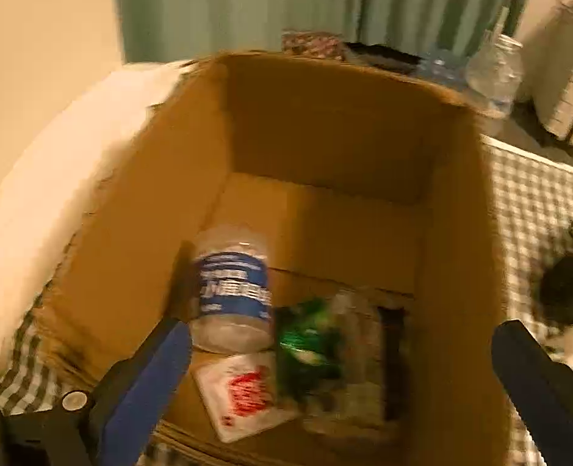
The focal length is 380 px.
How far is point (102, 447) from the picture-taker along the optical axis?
62 mm

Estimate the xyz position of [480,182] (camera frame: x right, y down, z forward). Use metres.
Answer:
(0.123, -0.031, 0.214)

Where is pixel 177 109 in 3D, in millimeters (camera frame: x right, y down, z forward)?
(-79, -86, 249)

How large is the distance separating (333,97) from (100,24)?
0.386m

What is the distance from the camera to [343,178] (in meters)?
0.358

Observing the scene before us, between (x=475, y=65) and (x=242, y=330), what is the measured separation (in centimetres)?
150.1

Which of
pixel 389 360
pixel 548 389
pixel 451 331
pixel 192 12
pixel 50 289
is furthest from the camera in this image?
pixel 192 12

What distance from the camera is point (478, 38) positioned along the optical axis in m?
1.593

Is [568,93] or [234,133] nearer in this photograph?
[234,133]

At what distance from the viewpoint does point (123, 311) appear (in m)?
0.225

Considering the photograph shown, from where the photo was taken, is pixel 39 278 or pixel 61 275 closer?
pixel 61 275

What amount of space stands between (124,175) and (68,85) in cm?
33.7

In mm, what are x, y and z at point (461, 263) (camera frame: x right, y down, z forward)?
(112, 21, 222)

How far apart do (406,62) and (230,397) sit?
1.982m

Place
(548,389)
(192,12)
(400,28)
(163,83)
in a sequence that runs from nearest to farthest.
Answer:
(548,389) < (163,83) < (192,12) < (400,28)

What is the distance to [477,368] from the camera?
16.3cm

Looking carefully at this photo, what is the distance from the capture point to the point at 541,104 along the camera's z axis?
1.441 meters

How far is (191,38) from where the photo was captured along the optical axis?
742 millimetres

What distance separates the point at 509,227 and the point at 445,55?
1.460 metres

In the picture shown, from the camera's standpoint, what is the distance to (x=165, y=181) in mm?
261

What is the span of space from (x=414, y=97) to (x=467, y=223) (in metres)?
0.109

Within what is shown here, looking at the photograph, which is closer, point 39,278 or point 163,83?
point 39,278

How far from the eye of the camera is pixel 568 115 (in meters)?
1.265
